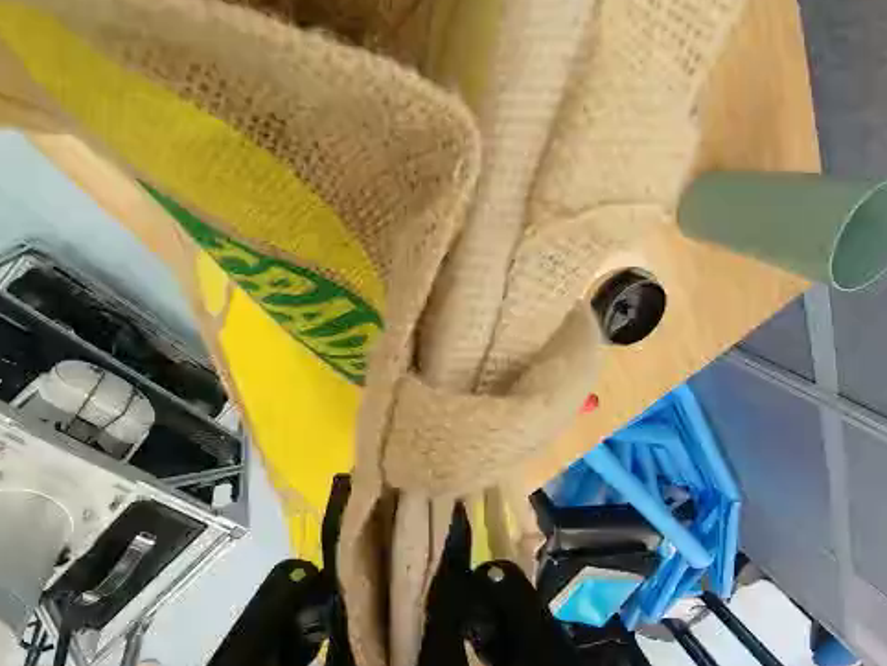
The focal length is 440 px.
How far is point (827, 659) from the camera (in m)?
1.875
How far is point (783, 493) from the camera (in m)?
1.275
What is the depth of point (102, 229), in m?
0.902
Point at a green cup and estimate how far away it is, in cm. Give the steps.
Position in the image: (792, 223)
Edge pixels: (794, 273), (800, 174)
Size in the image = sqrt((800 - 794)^2 + (273 - 174)^2) = 99 px
Actual size ≈ 8.2 cm
Distance from the camera = focal length * actual size / size in the image = 440 * 8.2 / 99 = 36.4 cm
